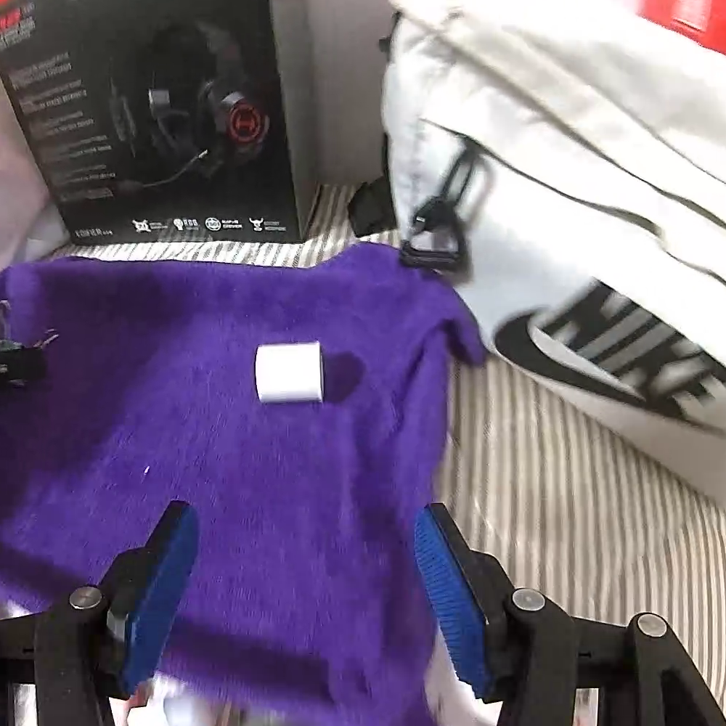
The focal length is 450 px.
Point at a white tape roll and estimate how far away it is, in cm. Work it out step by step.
Location: (289, 373)
Edges: (254, 372), (326, 372)
Size in the image = 326 - 254 = 72 px
Real size ≈ 3.5 cm
Distance from the camera = focal length × real size / size in the image = 450 × 3.5 / 72 = 21.9 cm
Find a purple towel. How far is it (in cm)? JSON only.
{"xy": [168, 455], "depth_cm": 22.2}
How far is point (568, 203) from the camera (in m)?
0.149
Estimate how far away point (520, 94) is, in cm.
14.0
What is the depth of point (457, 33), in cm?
12.6
